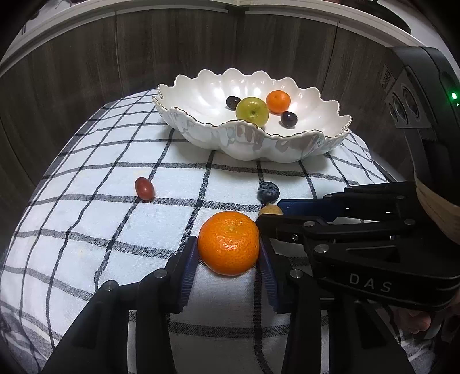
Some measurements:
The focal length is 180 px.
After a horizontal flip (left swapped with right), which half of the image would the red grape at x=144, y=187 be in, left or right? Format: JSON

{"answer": "right"}

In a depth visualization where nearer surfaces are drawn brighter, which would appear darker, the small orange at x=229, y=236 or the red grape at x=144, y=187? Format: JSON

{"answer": "the red grape"}

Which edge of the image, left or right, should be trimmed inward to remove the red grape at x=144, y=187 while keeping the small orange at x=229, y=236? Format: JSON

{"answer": "left"}

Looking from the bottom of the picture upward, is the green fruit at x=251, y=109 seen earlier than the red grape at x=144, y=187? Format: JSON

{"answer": "no"}

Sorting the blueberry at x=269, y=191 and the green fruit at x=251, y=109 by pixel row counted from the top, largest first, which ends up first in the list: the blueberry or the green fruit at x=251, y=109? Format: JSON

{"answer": "the blueberry"}

